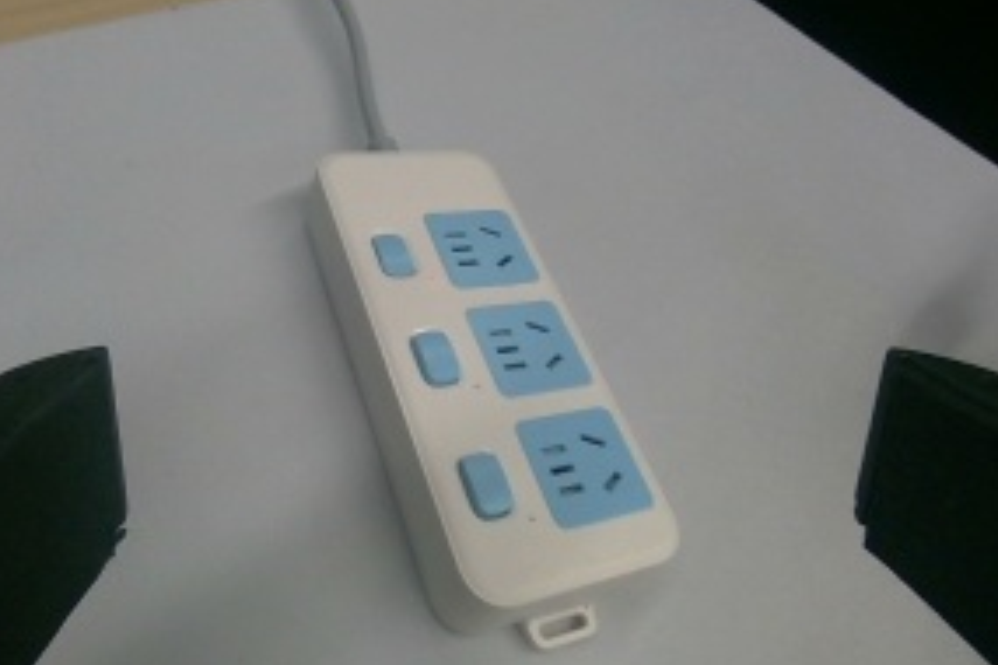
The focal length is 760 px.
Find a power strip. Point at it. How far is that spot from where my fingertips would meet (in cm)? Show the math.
Where the fingertips would meet: at (485, 372), depth ≈ 11.4 cm
Power strip: at (537, 512), depth ≈ 20.7 cm
Forward = object depth - fingertip depth = 20.7 - 11.4 = 9.3 cm
Right of the fingertips ≈ 2.2 cm
Down from the fingertips ≈ 4.4 cm
Straight-line distance = √(forward² + right² + down²) = √(9.3² + 2.2² + 4.4²) = 10.5 cm
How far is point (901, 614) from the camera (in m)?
0.258
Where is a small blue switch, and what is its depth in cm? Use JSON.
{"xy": [484, 481], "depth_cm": 20.7}
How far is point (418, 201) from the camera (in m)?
0.269
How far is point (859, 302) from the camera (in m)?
0.356
